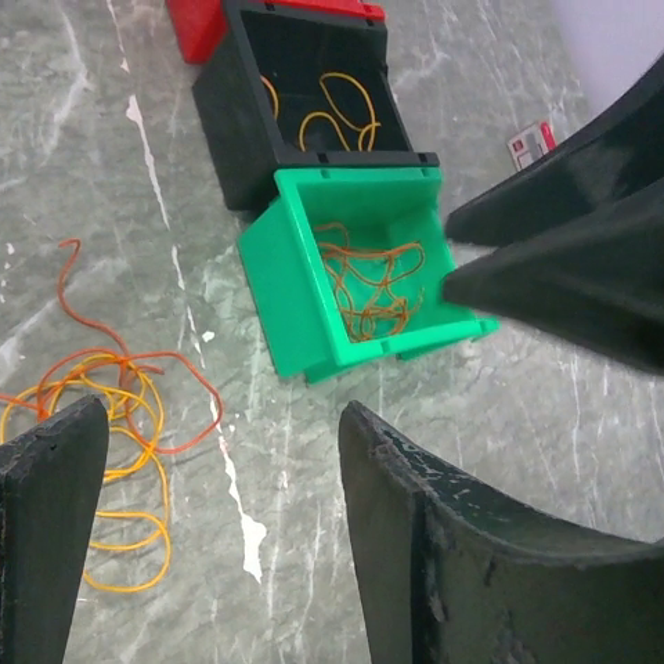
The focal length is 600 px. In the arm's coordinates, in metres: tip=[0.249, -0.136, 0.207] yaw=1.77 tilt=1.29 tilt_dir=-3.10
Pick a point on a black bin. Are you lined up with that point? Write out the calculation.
Black bin: at (235, 104)
Going straight down, the gripper lands at: (52, 484)
Gap right in the image ≈ 0.074 m
Gap up in the image ≈ 0.234 m
Image right, in the arm's axes = (cos(yaw), sin(yaw)) = (cos(1.77), sin(1.77)) = (-0.198, 0.980)
Image up, in the arm's axes = (-sin(yaw), cos(yaw)) = (-0.980, -0.198)
Move = gap right · image right + gap up · image up = 0.074 · (-0.198, 0.980) + 0.234 · (-0.980, -0.198) = (-0.244, 0.026) m
New position = tip + move = (0.249, -0.136) + (-0.244, 0.026) = (0.005, -0.110) m
Distance to move = √((-0.244)² + 0.026²) = 0.245 m
Lined up (within 0.02 m)? 0.245 ≥ 0.02, so no
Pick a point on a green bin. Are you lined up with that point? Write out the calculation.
Green bin: at (284, 270)
Going straight down, the gripper lands at: (52, 484)
Gap right in the image ≈ 0.114 m
Gap up in the image ≈ 0.132 m
Image right, in the arm's axes = (cos(yaw), sin(yaw)) = (cos(1.77), sin(1.77)) = (-0.198, 0.980)
Image up, in the arm's axes = (-sin(yaw), cos(yaw)) = (-0.980, -0.198)
Move = gap right · image right + gap up · image up = 0.114 · (-0.198, 0.980) + 0.132 · (-0.980, -0.198) = (-0.152, 0.086) m
New position = tip + move = (0.249, -0.136) + (-0.152, 0.086) = (0.097, -0.050) m
Distance to move = √((-0.152)² + 0.086²) = 0.175 m
Lined up (within 0.02 m)? 0.175 ≥ 0.02, so no
